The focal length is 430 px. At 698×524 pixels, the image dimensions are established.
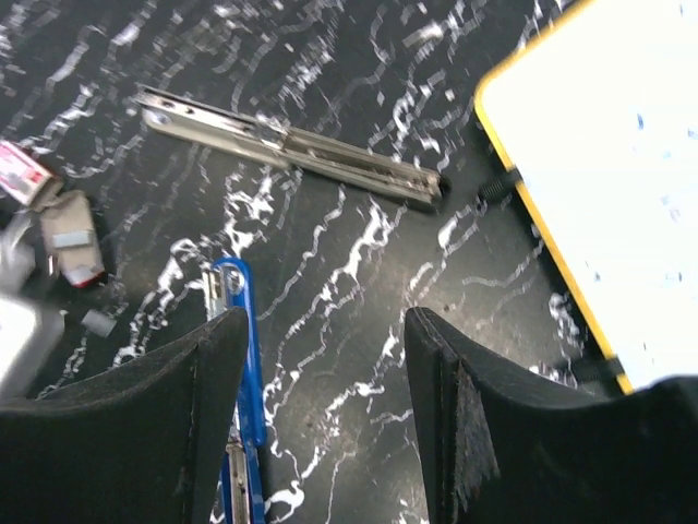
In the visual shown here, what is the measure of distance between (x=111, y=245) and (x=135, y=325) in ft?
0.258

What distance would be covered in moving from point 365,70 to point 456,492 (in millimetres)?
370

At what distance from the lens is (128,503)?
0.068 m

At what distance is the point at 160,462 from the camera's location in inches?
2.93

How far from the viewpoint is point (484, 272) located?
0.338 metres

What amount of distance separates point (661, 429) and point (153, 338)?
1.261 feet

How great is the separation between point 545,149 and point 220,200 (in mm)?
266

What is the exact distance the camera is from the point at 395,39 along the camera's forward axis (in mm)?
384

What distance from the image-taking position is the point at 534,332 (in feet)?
1.067

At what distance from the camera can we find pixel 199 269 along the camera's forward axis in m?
0.370

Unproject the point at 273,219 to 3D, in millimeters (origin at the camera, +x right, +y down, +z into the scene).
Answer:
(-66, -39, 369)

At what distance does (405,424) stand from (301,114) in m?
0.276

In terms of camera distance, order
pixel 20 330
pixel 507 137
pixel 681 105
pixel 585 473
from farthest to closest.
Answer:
pixel 507 137
pixel 681 105
pixel 20 330
pixel 585 473

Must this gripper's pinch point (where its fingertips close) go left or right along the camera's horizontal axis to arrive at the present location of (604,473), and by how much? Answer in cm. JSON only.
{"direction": "right", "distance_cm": 3.5}

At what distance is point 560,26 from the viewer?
29.2 centimetres

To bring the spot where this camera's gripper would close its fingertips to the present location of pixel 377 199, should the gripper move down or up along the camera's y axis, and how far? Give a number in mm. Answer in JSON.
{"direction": "up", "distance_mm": 73}

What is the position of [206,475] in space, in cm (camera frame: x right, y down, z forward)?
(-3.4, 4.9, 10.1)

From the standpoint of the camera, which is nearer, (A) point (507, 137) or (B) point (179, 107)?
(A) point (507, 137)

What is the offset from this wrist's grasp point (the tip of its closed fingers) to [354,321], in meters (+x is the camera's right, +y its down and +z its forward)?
(0.012, 0.028, 0.195)

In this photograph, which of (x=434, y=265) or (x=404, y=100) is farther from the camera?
(x=404, y=100)

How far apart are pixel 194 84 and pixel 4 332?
0.315 meters

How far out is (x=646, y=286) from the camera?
0.903 feet

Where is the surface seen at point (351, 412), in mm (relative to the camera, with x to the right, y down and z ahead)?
(1, 113, 333)

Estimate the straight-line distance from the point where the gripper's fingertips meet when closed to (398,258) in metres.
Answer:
0.207

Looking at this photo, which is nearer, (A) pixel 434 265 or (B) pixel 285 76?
(A) pixel 434 265

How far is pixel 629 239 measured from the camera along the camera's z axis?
27.9 cm

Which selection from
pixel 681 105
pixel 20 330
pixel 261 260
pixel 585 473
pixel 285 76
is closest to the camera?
pixel 585 473
